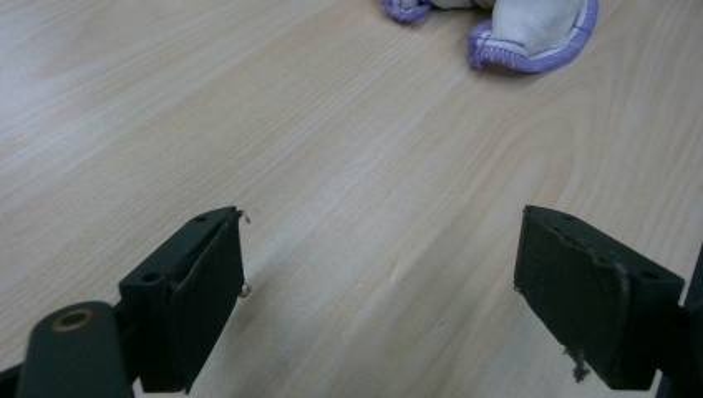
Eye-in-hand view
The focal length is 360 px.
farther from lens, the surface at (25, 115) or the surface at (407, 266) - The surface at (25, 115)
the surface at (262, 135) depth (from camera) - 14 centimetres
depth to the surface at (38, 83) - 15 centimetres
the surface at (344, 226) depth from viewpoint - 12 centimetres
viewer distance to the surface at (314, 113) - 15 centimetres
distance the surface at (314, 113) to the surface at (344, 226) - 5 centimetres
